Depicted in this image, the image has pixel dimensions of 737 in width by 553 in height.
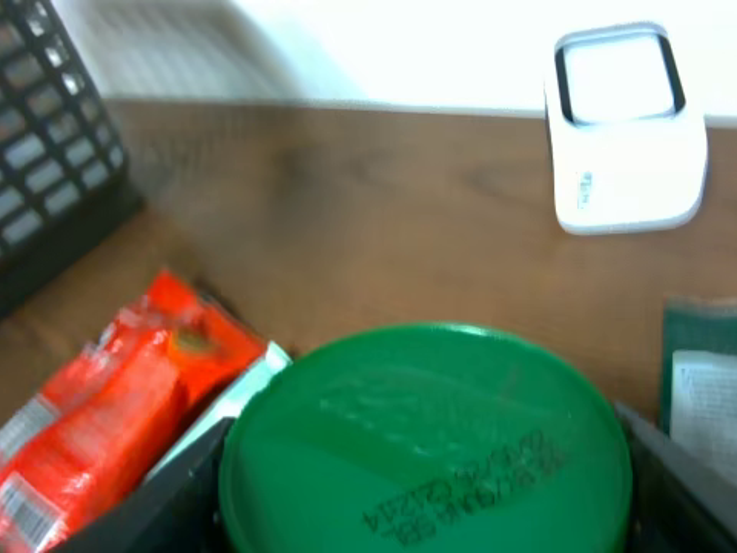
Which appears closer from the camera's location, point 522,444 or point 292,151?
point 522,444

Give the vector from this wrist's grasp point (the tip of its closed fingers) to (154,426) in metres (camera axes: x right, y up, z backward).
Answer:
(-0.119, -0.043, -0.174)

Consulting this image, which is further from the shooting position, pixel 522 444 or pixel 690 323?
pixel 690 323

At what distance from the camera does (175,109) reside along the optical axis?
644 mm

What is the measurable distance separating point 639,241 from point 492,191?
11.5cm

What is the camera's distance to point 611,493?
2.70 inches

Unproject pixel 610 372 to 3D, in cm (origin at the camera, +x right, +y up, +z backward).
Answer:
(12.6, -5.0, -24.8)

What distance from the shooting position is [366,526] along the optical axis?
6.9cm

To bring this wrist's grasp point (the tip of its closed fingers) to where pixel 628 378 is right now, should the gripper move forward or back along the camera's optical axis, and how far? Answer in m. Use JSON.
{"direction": "forward", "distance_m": 0.148}

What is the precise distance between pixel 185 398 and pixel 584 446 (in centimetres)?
24.6

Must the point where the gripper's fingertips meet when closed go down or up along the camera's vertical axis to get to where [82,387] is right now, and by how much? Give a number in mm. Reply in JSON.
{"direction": "down", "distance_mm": 28}

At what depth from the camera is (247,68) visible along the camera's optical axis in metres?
0.58

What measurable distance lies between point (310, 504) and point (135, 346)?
0.26m

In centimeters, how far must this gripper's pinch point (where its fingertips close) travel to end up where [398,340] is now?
2.2

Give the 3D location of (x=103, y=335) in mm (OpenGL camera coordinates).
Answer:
(-161, -36, -319)

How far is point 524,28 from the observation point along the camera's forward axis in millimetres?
397

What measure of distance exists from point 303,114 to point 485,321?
35.6 cm

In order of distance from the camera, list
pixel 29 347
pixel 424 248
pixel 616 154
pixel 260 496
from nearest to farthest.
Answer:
pixel 260 496
pixel 616 154
pixel 424 248
pixel 29 347

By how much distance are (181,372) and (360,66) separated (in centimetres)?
35.7

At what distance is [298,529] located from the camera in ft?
0.23

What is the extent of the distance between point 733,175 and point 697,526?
0.36 metres

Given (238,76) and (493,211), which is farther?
(238,76)

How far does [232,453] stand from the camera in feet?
0.26

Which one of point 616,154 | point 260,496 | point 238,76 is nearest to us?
point 260,496

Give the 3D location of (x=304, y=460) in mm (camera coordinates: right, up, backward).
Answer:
(-10, -29, -79)

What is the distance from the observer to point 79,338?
377 mm

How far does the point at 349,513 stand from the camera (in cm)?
7.1
